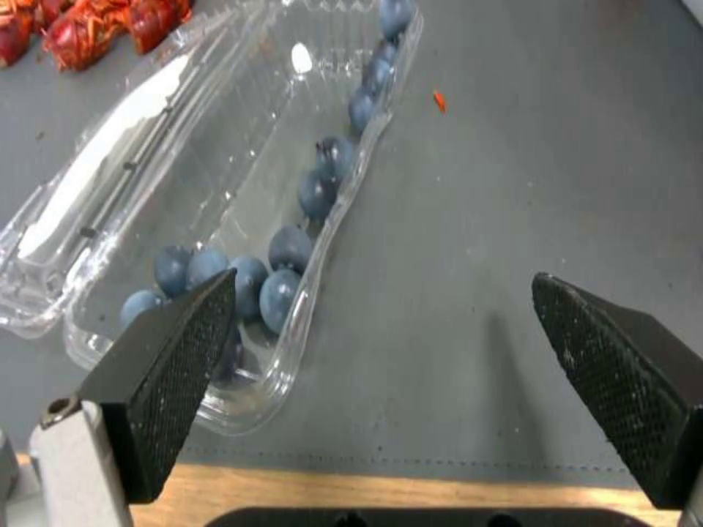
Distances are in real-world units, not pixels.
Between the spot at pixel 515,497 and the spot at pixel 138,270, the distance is 18.0 cm.
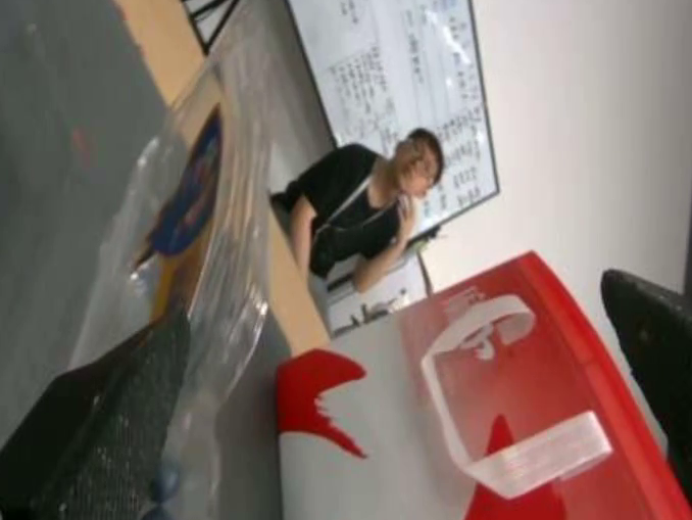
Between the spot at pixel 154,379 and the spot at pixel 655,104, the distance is 397.0 cm.
